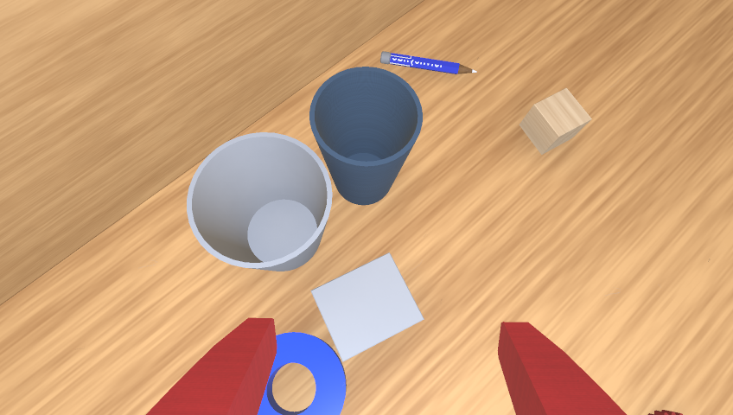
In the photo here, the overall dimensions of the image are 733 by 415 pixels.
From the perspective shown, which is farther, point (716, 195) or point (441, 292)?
point (716, 195)

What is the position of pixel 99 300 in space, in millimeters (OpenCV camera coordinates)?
(-195, 68, 305)

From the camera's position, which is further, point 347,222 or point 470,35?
point 470,35

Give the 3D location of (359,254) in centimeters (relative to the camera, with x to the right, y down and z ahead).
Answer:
(-0.6, 3.6, 32.1)

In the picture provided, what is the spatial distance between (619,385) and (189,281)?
0.318 meters

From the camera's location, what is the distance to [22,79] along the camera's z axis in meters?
0.532

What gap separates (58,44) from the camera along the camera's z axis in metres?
0.530

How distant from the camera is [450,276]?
12.49 inches

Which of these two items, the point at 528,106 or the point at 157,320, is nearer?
the point at 157,320

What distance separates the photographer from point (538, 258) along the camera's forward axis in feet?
1.061

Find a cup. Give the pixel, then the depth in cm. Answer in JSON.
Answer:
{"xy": [260, 202], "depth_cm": 32.1}

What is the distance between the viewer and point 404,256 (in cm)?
32.1

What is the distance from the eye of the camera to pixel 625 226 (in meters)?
0.333

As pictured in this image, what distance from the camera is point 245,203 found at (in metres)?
0.306

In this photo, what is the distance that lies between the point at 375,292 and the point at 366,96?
12.9 cm

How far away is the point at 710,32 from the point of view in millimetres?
397

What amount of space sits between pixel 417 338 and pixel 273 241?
128 mm

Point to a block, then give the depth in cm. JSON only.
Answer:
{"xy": [366, 306], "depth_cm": 25.8}

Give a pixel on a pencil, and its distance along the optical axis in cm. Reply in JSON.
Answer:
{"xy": [423, 63], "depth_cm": 36.7}

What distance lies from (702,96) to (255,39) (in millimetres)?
671
